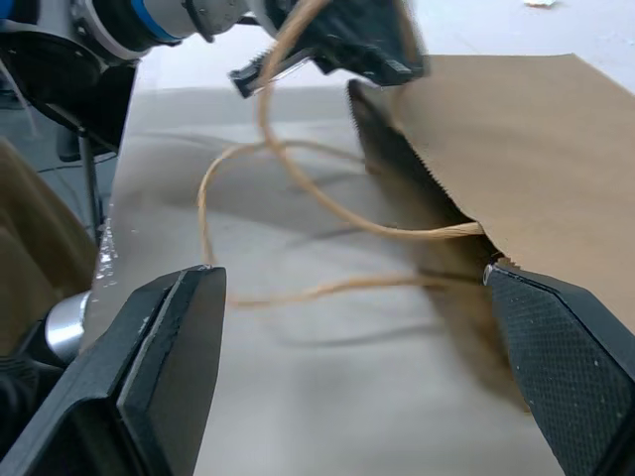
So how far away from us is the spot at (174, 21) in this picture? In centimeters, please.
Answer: Approx. 24.8 cm.
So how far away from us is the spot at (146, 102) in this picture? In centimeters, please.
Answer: Approx. 37.1 cm.
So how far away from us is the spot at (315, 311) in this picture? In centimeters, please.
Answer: Approx. 19.7 cm.
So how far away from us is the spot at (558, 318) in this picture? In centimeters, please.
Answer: Approx. 7.4 cm.
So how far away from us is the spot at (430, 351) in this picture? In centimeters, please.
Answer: Approx. 18.1 cm.
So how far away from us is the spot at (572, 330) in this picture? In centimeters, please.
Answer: Approx. 6.9 cm.
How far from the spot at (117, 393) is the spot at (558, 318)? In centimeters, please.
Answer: Approx. 7.7 cm.
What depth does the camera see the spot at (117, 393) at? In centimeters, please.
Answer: Approx. 5.6 cm.
